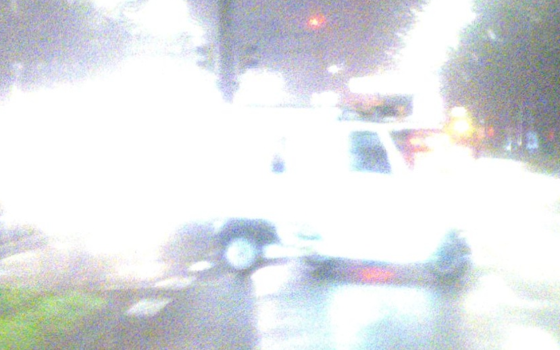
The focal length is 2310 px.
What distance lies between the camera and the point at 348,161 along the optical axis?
77.0ft

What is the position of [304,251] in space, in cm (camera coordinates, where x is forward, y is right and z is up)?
(2408, 25, -78)

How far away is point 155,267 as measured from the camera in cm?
2489

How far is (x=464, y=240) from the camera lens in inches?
911

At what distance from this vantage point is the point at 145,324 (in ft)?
59.7

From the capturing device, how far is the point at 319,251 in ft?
79.0

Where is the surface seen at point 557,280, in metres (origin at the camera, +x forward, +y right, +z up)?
(22.60, 2.72, -1.03)

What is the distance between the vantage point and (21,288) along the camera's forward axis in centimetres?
1837

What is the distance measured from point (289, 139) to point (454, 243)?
200 centimetres

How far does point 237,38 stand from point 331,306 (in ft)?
73.7

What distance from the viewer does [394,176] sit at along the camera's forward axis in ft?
74.9

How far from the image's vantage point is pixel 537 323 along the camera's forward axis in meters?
18.0

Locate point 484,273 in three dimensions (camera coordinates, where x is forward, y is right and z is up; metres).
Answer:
(23.34, 2.06, -0.98)

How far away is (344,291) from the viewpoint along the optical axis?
23.2m

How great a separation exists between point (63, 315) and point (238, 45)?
29005 millimetres

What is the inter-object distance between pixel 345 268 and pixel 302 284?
1.64 ft
